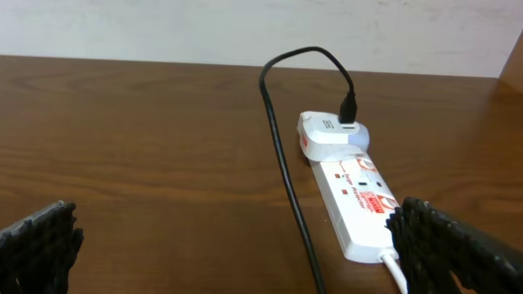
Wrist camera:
> Determine if the white adapter at (360, 199) is positioned left of the end effector.
Nope.
> Does the TCP fall short of the white adapter at (360, 199) after 10 inches along its heading?
Nope.
